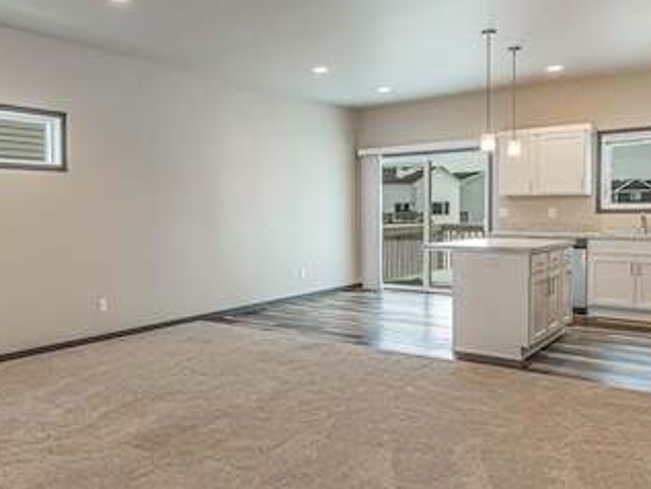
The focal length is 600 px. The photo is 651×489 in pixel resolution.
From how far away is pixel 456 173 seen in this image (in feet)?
30.6

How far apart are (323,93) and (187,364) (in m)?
4.52

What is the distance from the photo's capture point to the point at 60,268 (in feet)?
17.1

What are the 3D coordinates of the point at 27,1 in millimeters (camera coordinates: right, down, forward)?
(-2208, -1801, 4166)

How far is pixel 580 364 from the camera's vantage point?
5083 millimetres

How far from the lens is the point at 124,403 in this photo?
3.80 m

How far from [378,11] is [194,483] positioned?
3689 mm

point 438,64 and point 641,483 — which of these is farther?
point 438,64

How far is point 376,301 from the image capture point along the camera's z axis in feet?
27.4

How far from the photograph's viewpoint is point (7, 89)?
4.77 metres

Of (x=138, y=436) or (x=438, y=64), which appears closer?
(x=138, y=436)

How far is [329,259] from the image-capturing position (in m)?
9.03

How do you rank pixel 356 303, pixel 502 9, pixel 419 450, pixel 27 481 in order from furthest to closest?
pixel 356 303, pixel 502 9, pixel 419 450, pixel 27 481

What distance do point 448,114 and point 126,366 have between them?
18.8 ft

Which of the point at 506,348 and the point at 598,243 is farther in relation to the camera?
the point at 598,243

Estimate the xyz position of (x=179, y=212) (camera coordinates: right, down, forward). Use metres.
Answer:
(-1.64, -0.35, 6.47)

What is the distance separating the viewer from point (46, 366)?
4.61m

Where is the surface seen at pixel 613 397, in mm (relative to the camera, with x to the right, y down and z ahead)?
(1841, 996, 4184)

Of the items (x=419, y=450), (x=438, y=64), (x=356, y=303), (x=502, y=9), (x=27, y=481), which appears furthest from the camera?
(x=356, y=303)

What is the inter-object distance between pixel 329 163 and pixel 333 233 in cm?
105

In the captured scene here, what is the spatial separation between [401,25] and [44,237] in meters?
3.60

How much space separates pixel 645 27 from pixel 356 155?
4.58 m

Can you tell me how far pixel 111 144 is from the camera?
18.7 feet
